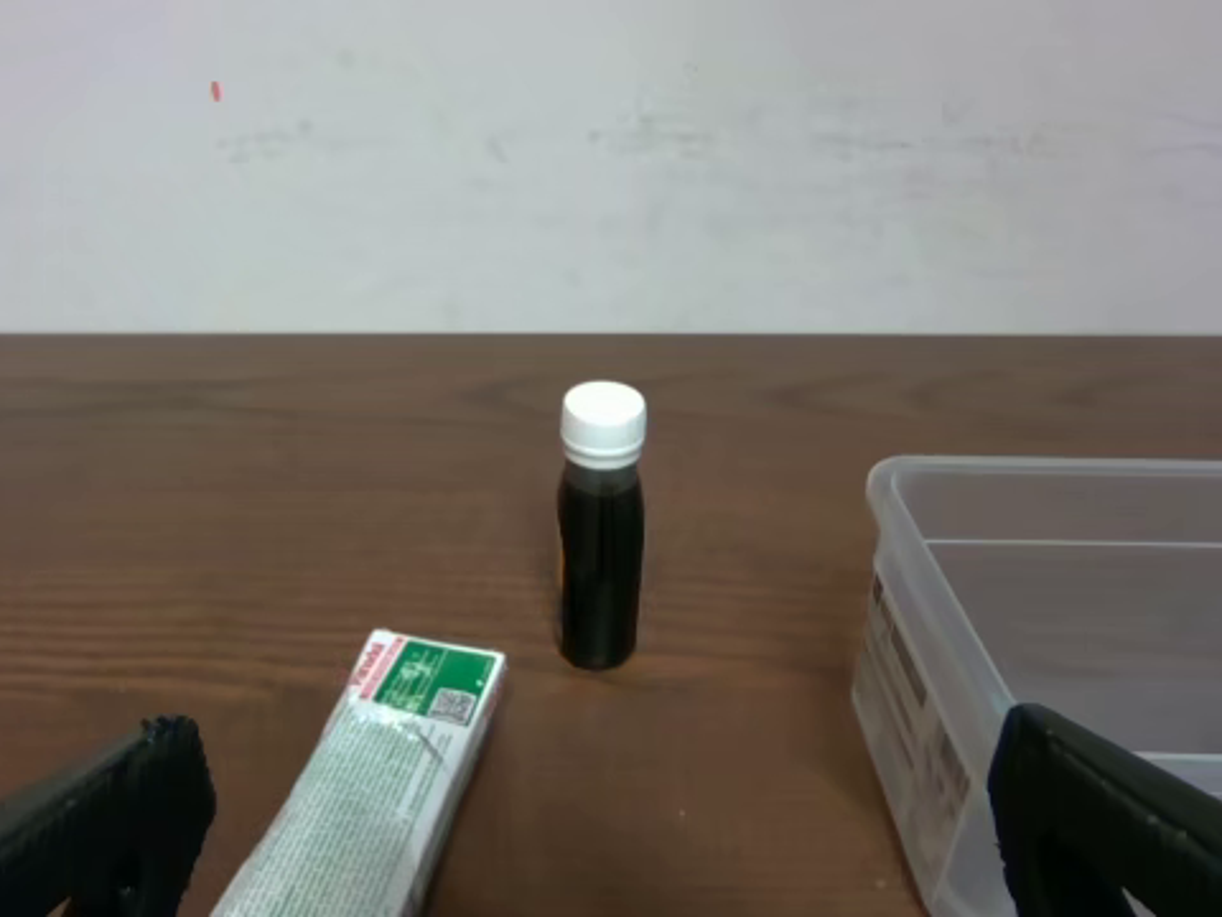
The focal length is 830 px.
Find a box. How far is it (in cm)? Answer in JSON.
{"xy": [347, 854], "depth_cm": 23.3}
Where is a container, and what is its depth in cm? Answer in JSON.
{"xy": [1149, 597], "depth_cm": 30.4}
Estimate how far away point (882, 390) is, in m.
0.549
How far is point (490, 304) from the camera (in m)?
0.605
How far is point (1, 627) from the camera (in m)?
0.347
